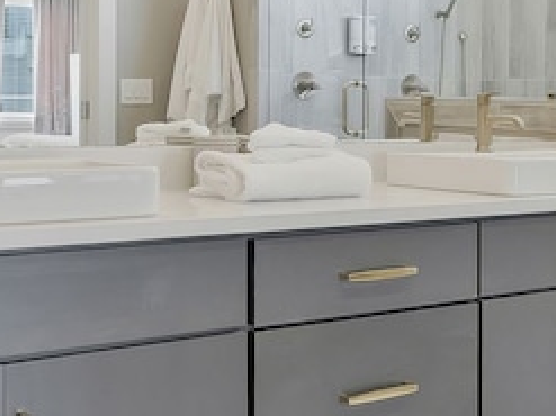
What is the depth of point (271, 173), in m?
1.82
